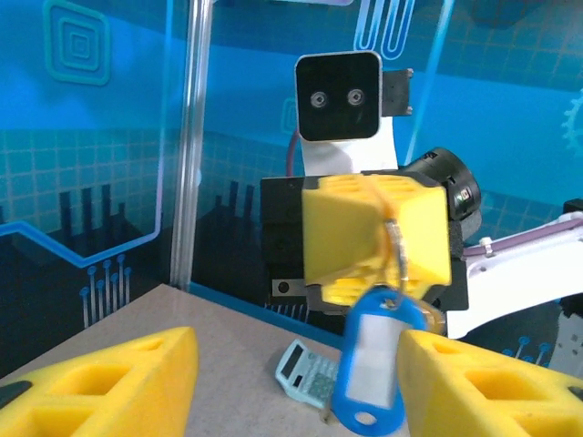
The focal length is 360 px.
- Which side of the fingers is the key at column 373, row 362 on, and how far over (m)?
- 0.02 metres right.
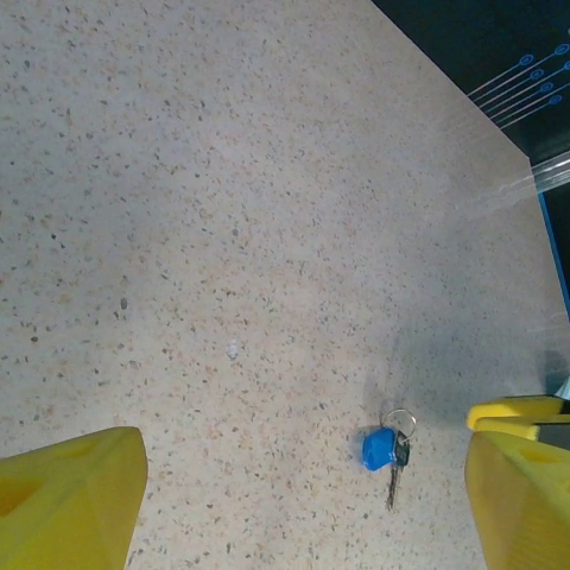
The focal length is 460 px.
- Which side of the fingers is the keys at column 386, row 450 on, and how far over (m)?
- 0.05 metres right.
